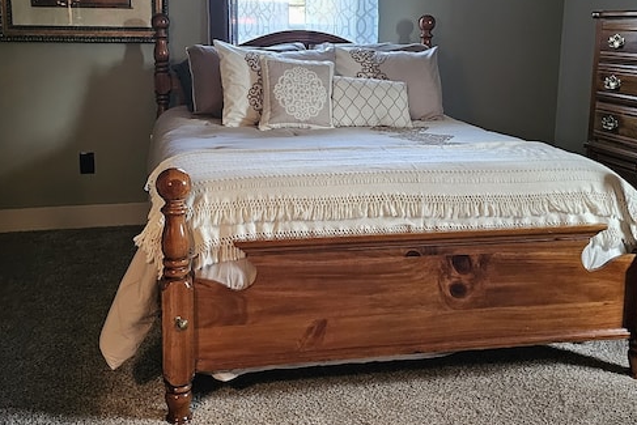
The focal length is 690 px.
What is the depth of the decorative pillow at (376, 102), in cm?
335.2
